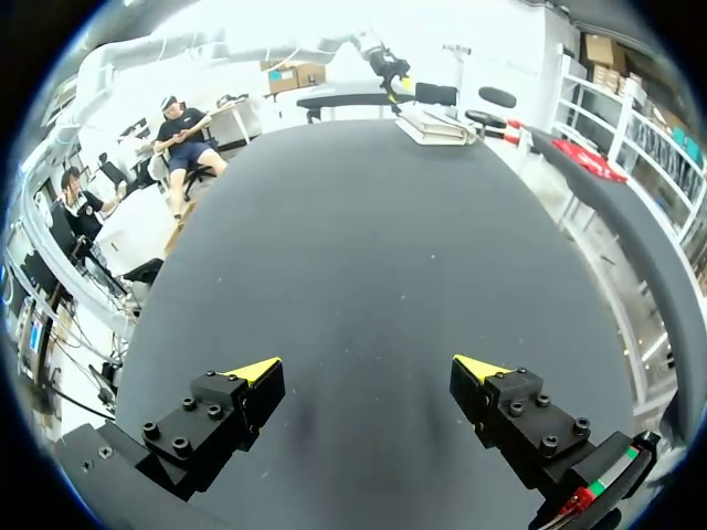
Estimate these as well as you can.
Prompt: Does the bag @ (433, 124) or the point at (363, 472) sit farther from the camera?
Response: The bag @ (433, 124)

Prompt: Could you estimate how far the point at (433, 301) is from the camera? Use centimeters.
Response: 23.1 centimeters

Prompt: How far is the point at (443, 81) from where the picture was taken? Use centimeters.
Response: 152.0 centimeters

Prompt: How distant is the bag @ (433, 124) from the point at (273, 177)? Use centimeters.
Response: 38.6 centimeters

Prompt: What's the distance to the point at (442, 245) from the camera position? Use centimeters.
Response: 27.9 centimeters

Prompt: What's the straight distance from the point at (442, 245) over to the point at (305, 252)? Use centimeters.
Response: 16.9 centimeters

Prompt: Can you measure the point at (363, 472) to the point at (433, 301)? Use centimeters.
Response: 17.4 centimeters

